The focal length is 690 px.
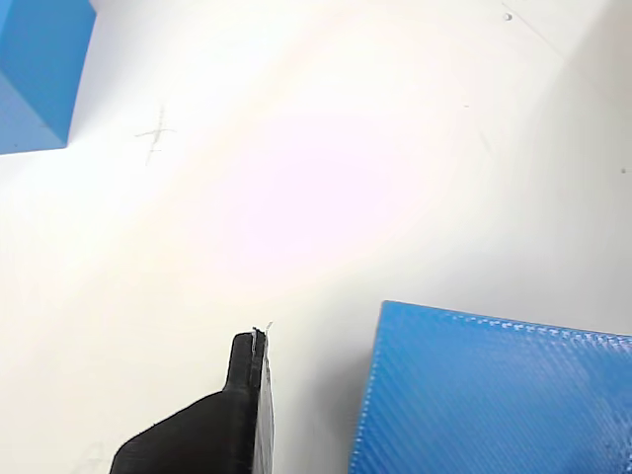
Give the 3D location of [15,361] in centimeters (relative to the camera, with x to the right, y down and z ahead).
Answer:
(-9.0, 3.5, 16.9)

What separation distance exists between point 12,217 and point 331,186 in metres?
0.096

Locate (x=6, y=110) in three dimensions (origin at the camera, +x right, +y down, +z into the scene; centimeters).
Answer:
(-9.3, -3.7, 16.9)

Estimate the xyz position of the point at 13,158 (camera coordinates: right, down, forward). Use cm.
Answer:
(-10.0, -2.5, 18.8)

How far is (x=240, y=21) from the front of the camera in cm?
19.2

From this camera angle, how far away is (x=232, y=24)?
0.630ft

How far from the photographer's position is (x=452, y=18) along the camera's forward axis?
18.4 cm

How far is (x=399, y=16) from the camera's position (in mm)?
186

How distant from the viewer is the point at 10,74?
15.7 cm

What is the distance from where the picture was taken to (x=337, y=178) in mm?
175

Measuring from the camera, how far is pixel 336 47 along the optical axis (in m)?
0.186

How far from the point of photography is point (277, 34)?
7.45 inches

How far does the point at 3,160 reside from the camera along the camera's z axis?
0.618ft
